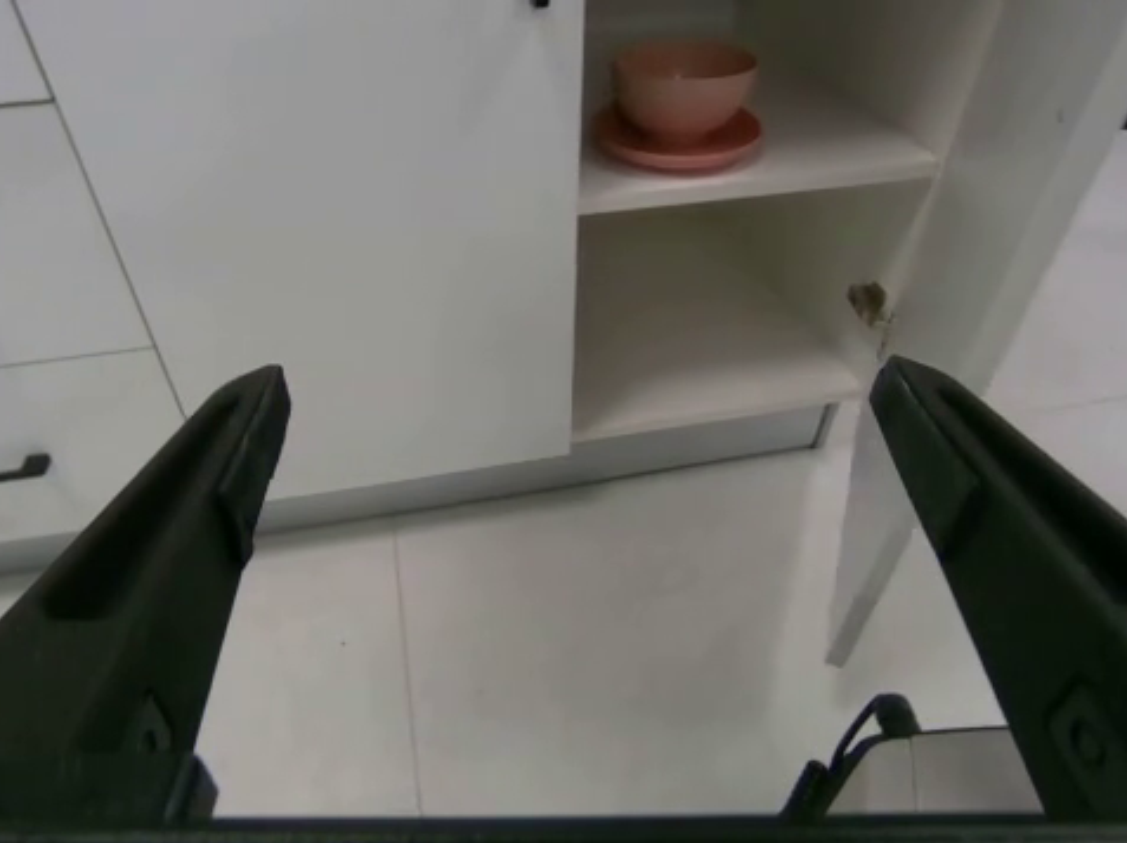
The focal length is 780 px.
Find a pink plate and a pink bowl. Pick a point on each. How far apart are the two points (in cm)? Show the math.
Pink plate: pixel (731, 142), depth ≈ 74.7 cm
Pink bowl: pixel (683, 81), depth ≈ 71.1 cm
Difference across the image ≈ 6.8 cm
Depth difference = 74.7 - 71.1 = 3.6 cm
Straight-line distance = √(difference across the image² + depth difference²) = √(6.8² + 3.6²) = 7.7 cm
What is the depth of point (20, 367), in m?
0.679
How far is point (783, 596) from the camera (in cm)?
86.4
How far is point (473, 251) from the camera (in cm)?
67.7
